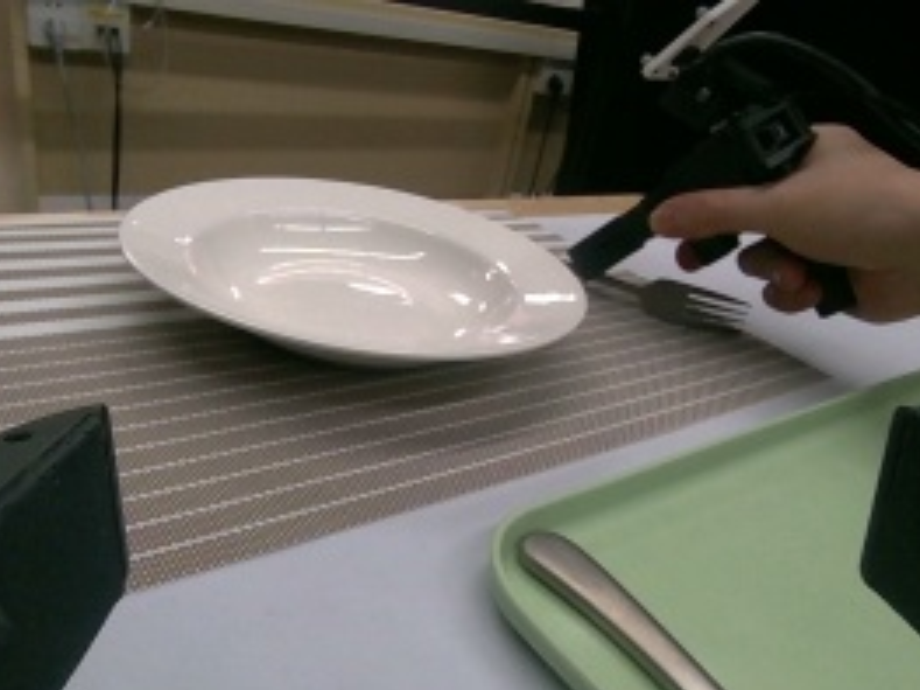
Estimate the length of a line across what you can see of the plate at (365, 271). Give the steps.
Actual size ≈ 20.4 cm
Edge pixels: (119, 235), (582, 312)
Apparent size = sqrt((582 - 119)^2 + (312 - 235)^2) = 469 px
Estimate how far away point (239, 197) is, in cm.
39.8
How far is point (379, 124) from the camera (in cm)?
179.7
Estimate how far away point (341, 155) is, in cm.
177.4
